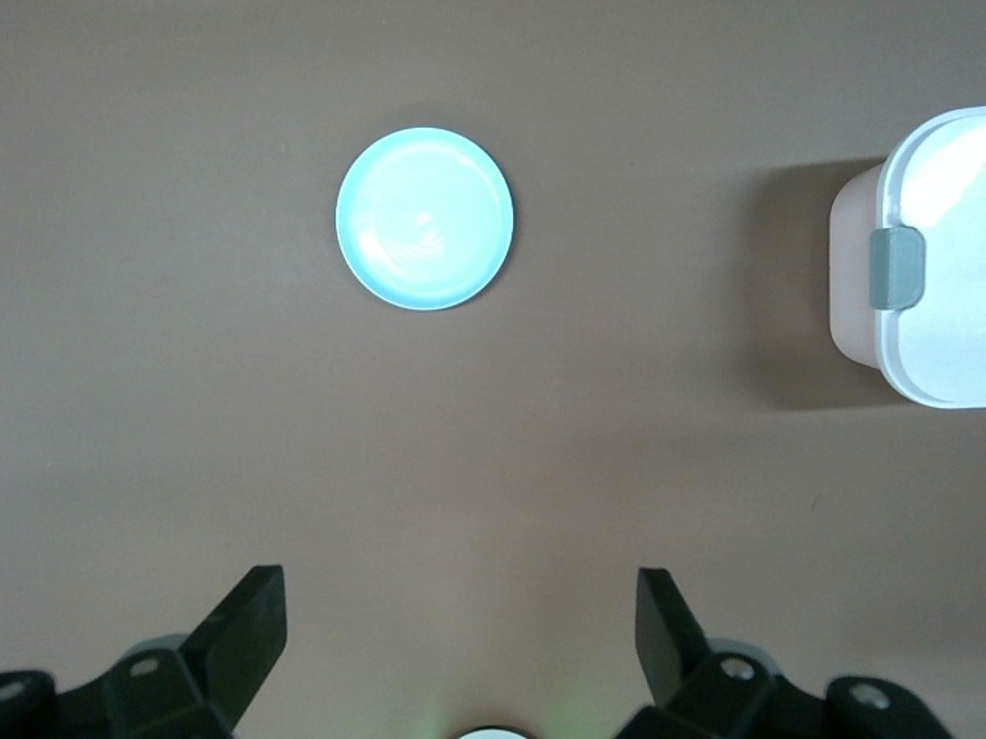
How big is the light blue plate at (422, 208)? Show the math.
True size ≈ 18.5 cm
Opposite edges: (424, 128), (424, 310)
Size in the image = 310 − 128 = 182 px
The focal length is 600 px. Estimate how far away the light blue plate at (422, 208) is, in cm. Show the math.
Distance from the camera = focal length × true size / size in the image = 600 × 18.5 / 182 = 61.0 cm
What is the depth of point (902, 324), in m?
0.48
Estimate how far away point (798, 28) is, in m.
0.59
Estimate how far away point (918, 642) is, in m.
0.68
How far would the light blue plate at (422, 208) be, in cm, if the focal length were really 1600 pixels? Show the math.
Distance from the camera = focal length × true size / size in the image = 1600 × 18.5 / 182 = 162.6 cm
